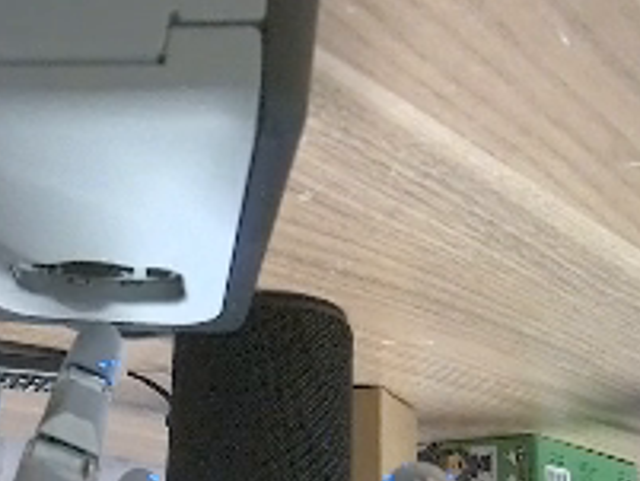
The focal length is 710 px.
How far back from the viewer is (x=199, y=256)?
0.17 metres

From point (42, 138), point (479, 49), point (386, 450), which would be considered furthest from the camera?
point (386, 450)

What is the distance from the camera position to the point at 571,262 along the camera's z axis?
292 mm

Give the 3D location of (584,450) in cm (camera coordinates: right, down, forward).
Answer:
(19.3, 15.6, 63.3)

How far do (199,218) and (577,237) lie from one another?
0.16 m

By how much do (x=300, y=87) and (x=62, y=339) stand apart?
0.28 m

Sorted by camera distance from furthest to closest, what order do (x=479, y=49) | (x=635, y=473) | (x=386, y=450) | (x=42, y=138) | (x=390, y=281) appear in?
(x=635, y=473), (x=386, y=450), (x=390, y=281), (x=479, y=49), (x=42, y=138)

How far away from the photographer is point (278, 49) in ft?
0.40

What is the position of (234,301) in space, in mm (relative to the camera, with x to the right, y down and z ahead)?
(-23, 15, 196)

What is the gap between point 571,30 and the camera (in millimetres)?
180

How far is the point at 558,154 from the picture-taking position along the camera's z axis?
225 millimetres

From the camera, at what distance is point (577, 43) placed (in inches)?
7.20

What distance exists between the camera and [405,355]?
0.40m

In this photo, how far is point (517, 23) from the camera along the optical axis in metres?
0.18

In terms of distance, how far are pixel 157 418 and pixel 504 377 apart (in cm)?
27.4

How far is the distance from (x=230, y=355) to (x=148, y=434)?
398 mm

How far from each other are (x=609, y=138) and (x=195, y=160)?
0.12 m

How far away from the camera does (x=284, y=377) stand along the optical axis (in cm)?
30.1

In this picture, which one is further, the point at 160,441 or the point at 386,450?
the point at 160,441

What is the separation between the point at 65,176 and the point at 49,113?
1.9cm

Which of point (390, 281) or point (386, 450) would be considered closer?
point (390, 281)

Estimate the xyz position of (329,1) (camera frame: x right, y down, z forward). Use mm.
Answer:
(-1, -44, 162)
